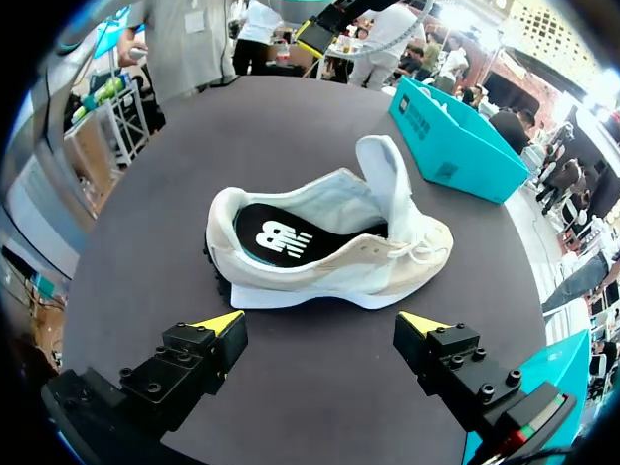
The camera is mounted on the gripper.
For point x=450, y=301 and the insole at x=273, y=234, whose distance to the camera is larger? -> Point x=450, y=301.
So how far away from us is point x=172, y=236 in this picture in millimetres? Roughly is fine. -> 246 mm.
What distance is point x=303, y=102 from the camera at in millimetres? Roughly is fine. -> 515 mm.
